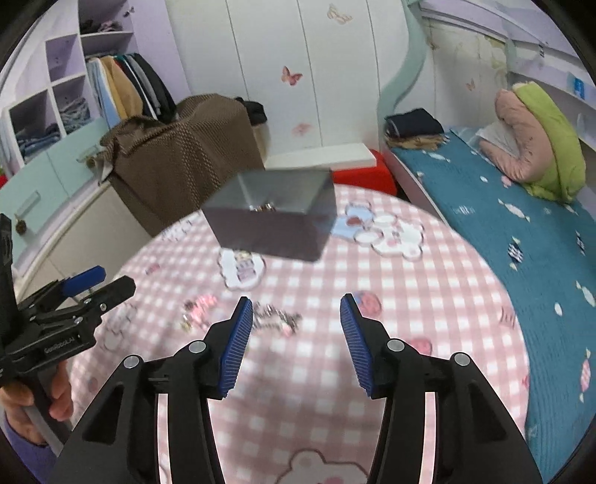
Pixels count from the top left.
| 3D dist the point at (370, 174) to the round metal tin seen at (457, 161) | round metal tin not found |
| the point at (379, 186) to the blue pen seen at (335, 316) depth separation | blue pen not visible |
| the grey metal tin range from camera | 0.233 meters |
